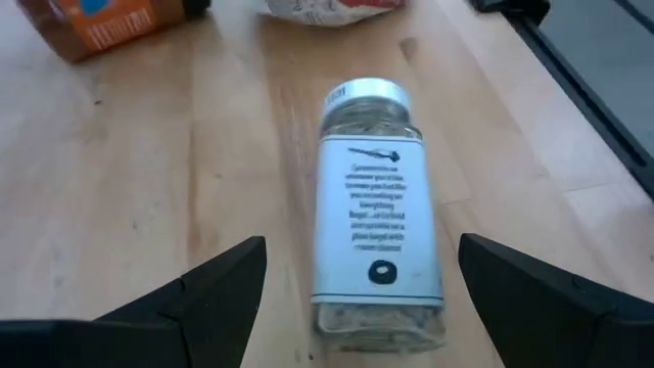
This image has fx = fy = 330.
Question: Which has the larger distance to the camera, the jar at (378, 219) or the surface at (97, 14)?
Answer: That's the surface at (97, 14).

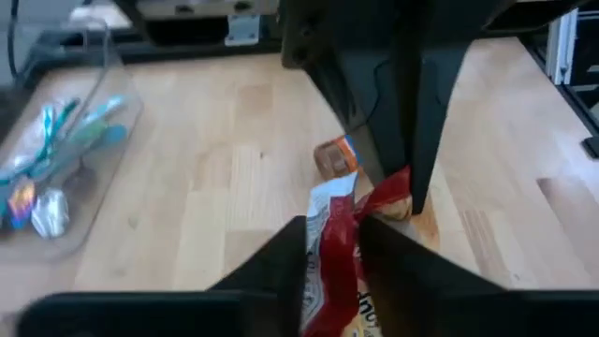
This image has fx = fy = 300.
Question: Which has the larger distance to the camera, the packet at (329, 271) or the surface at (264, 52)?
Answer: That's the surface at (264, 52).

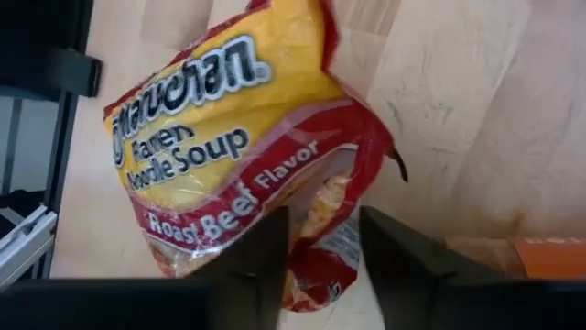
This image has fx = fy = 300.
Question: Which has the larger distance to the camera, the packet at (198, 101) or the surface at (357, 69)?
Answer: That's the surface at (357, 69).

